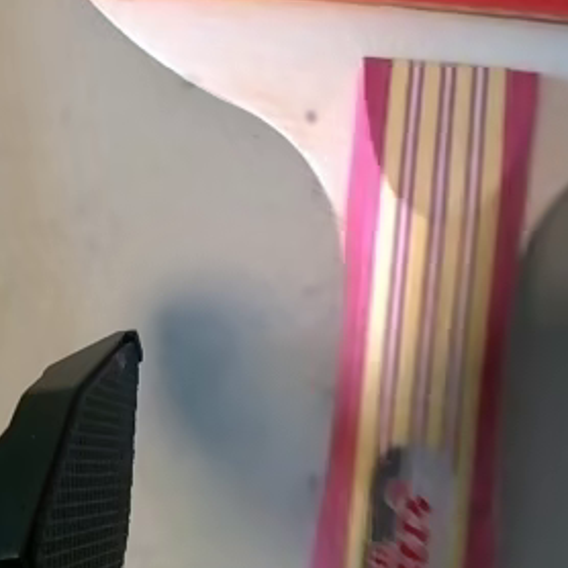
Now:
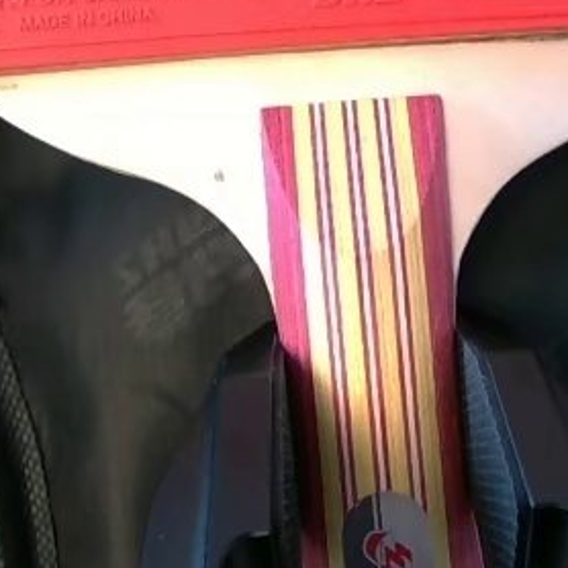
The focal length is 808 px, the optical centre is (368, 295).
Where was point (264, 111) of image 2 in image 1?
moved
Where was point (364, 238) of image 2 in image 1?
moved
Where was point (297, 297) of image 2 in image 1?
moved
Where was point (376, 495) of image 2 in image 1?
moved
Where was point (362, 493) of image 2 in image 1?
moved
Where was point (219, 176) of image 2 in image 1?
moved
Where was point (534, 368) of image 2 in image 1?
on the gripper
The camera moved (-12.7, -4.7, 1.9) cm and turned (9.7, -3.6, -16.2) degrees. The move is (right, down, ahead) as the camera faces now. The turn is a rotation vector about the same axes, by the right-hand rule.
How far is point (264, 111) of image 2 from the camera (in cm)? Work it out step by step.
Match in image 1: it moved, so can't triangulate
Depth ≈ 11.1 cm
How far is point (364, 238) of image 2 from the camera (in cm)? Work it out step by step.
Match in image 1: it moved, so can't triangulate
Depth ≈ 11.0 cm
